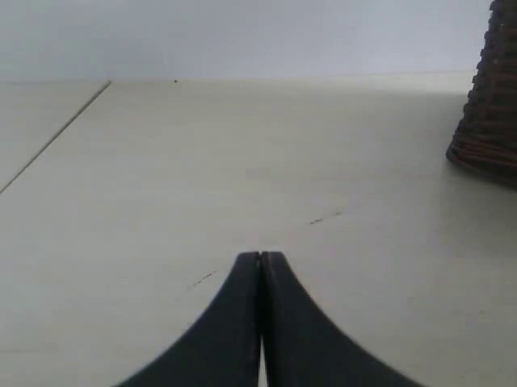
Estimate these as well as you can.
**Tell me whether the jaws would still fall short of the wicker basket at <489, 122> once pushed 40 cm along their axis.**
Nope.

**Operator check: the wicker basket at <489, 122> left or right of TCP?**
Right.

